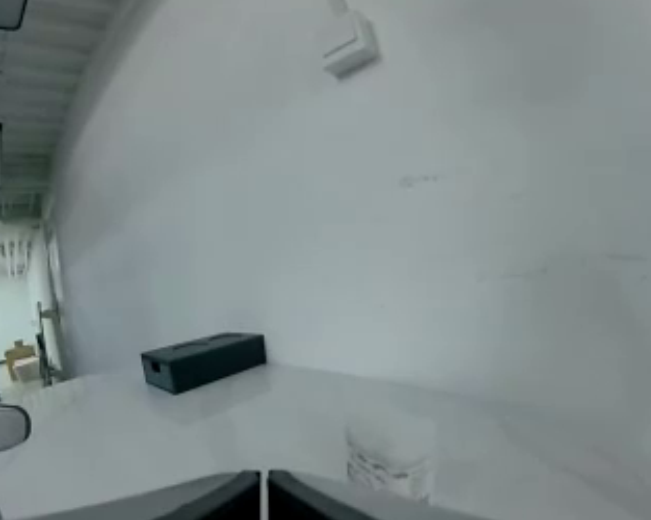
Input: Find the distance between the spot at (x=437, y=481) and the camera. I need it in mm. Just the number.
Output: 239
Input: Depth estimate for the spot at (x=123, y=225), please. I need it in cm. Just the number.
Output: 118.7
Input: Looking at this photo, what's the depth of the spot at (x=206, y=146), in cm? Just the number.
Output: 79.4
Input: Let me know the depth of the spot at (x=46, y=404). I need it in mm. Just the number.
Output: 433
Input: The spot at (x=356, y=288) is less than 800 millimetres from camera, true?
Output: Yes
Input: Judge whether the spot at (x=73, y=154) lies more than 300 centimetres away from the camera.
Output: No
